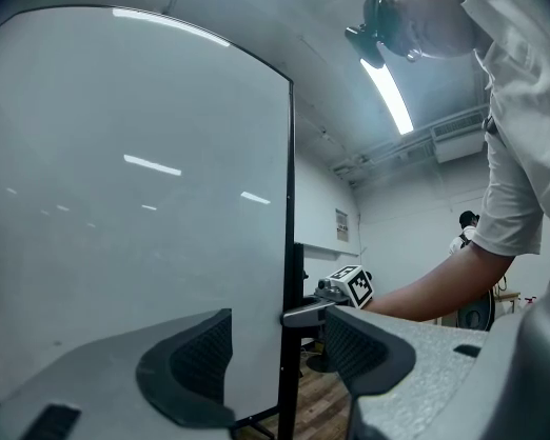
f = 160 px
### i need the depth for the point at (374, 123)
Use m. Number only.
2.16

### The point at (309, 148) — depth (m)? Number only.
2.72

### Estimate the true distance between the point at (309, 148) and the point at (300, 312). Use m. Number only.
2.93

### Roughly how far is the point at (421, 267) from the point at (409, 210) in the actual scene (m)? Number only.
1.11

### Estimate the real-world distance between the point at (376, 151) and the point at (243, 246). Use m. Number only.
3.25

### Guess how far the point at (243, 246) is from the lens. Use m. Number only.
0.23

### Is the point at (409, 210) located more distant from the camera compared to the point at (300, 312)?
Yes

